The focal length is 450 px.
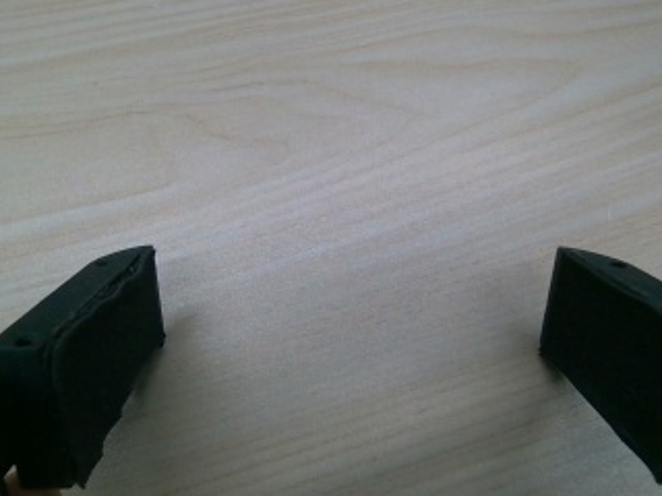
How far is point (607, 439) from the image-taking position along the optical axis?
0.09 metres

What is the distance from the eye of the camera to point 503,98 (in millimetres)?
136

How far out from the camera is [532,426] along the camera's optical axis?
93mm

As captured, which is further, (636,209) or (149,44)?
(149,44)

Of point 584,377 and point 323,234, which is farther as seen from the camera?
point 323,234

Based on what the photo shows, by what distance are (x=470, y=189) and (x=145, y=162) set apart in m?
0.09

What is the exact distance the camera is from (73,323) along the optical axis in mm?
62

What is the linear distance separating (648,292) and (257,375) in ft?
0.24

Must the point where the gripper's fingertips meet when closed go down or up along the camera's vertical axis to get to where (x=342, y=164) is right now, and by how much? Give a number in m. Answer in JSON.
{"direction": "up", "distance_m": 0.030}

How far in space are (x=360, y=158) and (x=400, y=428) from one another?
0.229 feet

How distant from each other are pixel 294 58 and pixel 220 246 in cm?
6.9

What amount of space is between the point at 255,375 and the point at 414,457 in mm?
37

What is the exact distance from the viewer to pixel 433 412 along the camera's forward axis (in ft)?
0.31

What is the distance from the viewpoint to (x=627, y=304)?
7.1 centimetres

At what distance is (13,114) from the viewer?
0.13 m

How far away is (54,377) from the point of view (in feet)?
0.19

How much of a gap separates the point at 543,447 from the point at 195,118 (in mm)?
119

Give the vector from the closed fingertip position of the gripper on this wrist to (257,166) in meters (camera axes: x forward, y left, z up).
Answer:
(0.008, 0.025, 0.030)

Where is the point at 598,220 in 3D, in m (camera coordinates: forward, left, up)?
(0.117, -0.068, 0.007)

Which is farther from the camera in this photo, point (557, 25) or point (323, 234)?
point (557, 25)

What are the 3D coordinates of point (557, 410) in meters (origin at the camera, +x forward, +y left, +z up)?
(0.095, -0.047, -0.034)

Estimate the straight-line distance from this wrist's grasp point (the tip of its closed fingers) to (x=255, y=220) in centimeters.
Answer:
2.9

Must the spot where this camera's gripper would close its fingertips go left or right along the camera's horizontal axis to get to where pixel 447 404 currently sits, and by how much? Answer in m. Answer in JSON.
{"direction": "right", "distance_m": 0.019}

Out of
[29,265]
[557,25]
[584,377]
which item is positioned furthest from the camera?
[557,25]

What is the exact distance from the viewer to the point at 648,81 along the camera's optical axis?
0.463 ft

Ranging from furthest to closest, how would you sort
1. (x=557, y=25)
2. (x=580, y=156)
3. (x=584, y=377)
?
(x=557, y=25), (x=580, y=156), (x=584, y=377)

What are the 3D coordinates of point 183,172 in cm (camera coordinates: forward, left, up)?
(12.0, 4.0, 2.1)
